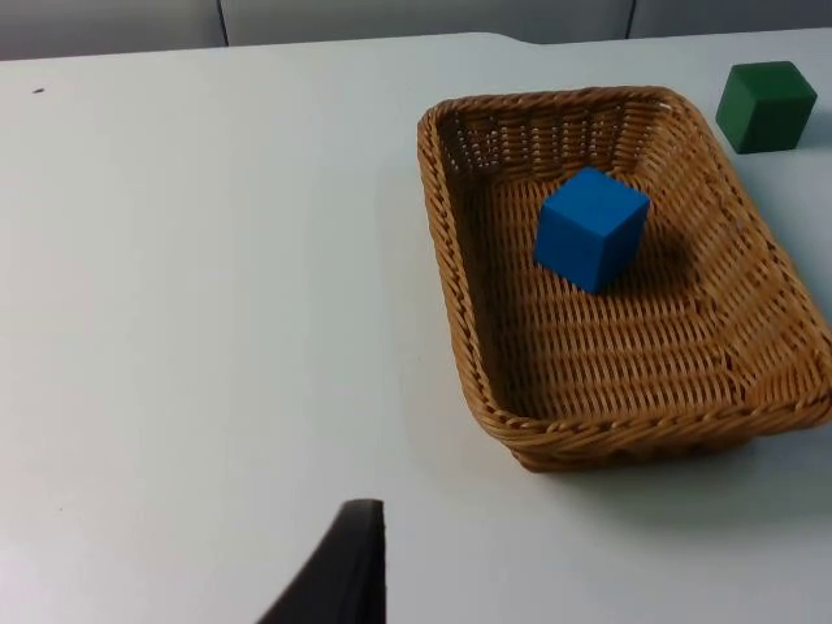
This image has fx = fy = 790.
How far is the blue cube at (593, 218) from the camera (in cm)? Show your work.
Physical size ≈ 7.0 cm
Opposite edges: (564, 276), (614, 179)
Size in the image = √((614 − 564)² + (276 − 179)²) = 109 px
Depth = focal length × physical size ÷ size in the image = 790 × 7.0 ÷ 109 = 50.7 cm
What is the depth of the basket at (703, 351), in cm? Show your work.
Physical size ≈ 20.1 cm
Opposite edges: (444, 298), (775, 243)
Size in the image = √((775 − 444)² + (298 − 243)²) = 336 px
Depth = focal length × physical size ÷ size in the image = 790 × 20.1 ÷ 336 = 47.3 cm
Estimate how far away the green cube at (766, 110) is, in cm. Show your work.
Physical size ≈ 6.9 cm
Opposite edges: (763, 62), (769, 149)
Size in the image = √((769 − 763)² + (149 − 62)²) = 87 px
Depth = focal length × physical size ÷ size in the image = 790 × 6.9 ÷ 87 = 62.7 cm
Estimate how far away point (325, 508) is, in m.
0.443
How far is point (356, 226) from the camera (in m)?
0.596
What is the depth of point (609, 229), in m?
0.495
